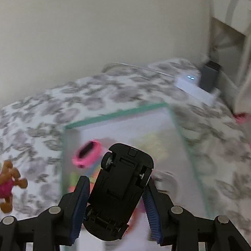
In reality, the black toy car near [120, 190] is 3 centimeters wide.
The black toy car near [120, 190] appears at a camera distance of 10 centimeters.
